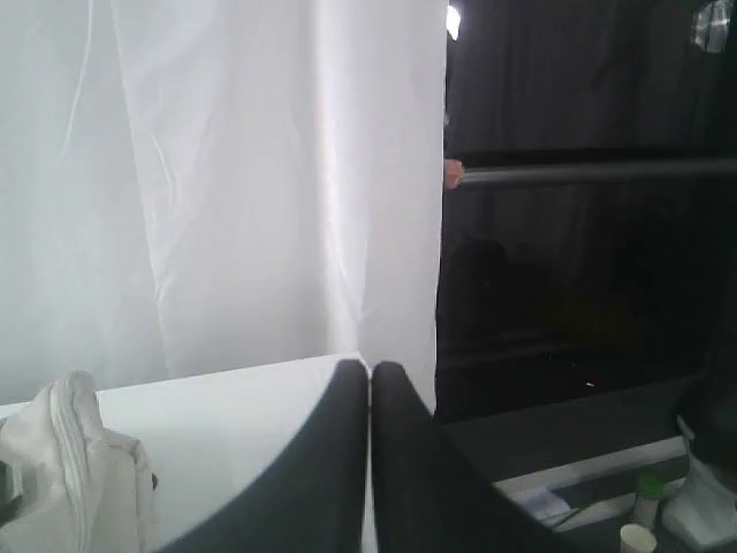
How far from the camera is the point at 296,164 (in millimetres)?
793

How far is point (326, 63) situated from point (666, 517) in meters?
1.355

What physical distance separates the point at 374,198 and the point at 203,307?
0.287m

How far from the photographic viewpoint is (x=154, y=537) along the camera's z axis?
0.498 m

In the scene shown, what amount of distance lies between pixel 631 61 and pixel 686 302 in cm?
93.1

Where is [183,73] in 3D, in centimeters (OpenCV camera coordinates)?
(-22.9, -22.5, 71.2)

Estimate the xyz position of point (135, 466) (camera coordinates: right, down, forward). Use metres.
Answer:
(-0.222, 0.203, 0.547)

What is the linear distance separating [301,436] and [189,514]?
510 millimetres

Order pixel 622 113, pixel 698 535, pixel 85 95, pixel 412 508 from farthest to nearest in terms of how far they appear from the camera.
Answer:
1. pixel 622 113
2. pixel 698 535
3. pixel 85 95
4. pixel 412 508

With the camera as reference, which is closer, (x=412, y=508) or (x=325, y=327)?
(x=412, y=508)

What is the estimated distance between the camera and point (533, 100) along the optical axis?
172.7 centimetres

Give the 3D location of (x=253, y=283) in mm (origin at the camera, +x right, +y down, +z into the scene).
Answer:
(-164, 44, 818)

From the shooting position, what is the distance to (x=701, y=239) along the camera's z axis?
206.4cm

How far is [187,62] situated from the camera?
0.710 meters

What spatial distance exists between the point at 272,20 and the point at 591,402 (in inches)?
64.79

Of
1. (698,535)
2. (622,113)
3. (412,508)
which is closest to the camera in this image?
(412,508)

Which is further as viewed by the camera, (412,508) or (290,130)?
(290,130)

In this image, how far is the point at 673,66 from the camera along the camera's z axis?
6.122 feet

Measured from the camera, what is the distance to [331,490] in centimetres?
7.2

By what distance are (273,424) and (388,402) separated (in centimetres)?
59.5

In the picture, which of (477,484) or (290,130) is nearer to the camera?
(477,484)

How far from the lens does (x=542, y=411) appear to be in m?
1.832

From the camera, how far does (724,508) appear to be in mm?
1309
